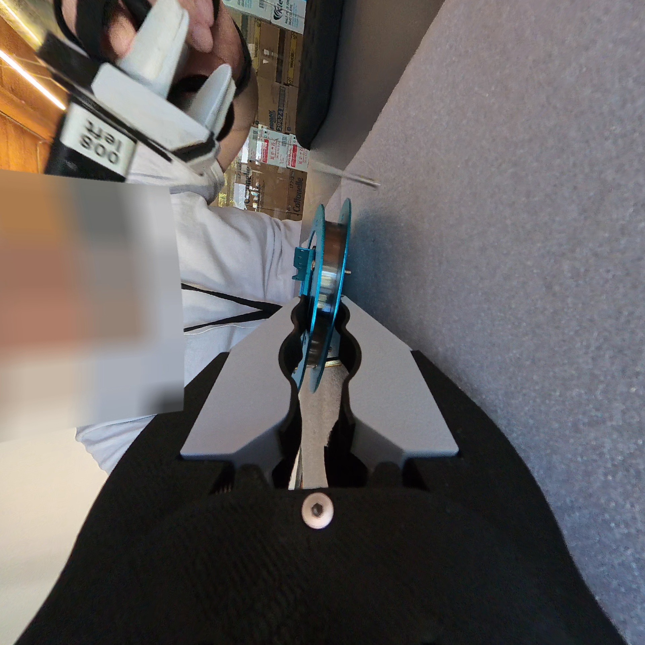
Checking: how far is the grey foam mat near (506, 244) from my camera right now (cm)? 7.9 cm.
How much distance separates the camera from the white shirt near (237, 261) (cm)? 40.6 cm.
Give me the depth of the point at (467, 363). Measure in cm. 8.9 cm.
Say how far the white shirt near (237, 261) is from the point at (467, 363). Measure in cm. 37.7 cm.
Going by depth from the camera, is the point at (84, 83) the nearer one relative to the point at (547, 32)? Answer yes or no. No.
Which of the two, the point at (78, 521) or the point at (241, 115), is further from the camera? The point at (78, 521).
